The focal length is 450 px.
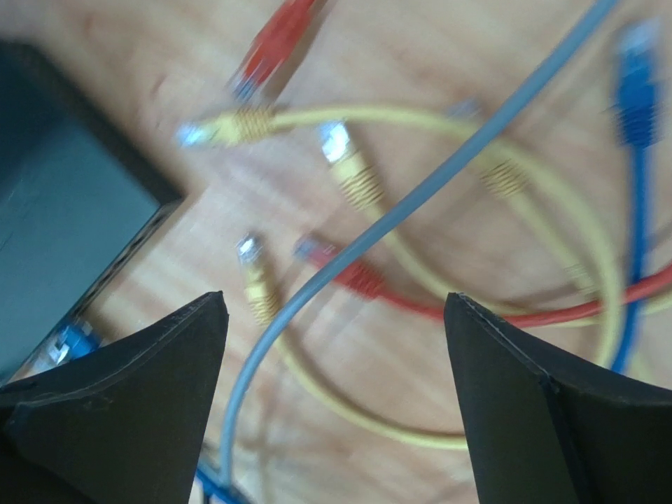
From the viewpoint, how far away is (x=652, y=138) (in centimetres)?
17.0

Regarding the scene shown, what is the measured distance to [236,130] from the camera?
0.20 m

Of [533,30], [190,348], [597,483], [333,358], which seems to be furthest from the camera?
[333,358]

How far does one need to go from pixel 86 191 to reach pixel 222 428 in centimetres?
15.0

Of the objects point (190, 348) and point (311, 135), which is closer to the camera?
point (190, 348)

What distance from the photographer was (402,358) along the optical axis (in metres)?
0.22

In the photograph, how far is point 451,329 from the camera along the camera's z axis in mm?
140

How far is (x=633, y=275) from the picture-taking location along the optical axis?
190 mm

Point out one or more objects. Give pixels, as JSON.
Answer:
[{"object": "grey cable", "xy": [399, 209]}]

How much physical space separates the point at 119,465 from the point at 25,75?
7.07 inches

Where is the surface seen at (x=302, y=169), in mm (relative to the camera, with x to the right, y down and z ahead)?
(-15, -37, 202)

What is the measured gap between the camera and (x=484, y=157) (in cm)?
18.7

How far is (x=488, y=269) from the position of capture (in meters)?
0.20

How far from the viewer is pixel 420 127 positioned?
0.616ft

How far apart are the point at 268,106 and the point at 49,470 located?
16.4 centimetres

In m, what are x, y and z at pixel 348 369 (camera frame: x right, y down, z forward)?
(0.006, 0.060, 0.232)

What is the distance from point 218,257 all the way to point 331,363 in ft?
0.26

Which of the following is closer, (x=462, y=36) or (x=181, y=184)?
(x=462, y=36)
